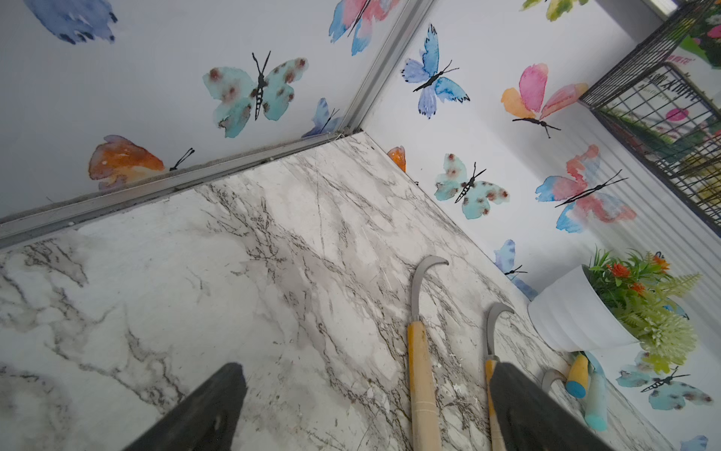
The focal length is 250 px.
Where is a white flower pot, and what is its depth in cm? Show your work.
Location: (574, 321)
Edges: (549, 346), (604, 305)
Apparent size = sqrt((604 - 549)^2 + (346 - 305)^2) = 69 px
True size ≈ 11.3 cm
Distance from the camera = focal length * true size / apparent size = 250 * 11.3 / 69 = 40.9 cm
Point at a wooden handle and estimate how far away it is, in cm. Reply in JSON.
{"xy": [424, 410], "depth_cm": 22.6}
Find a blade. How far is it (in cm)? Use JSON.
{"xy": [432, 260], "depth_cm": 39.8}
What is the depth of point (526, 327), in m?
0.438
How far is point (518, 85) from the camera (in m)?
0.426
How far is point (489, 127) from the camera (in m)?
0.469
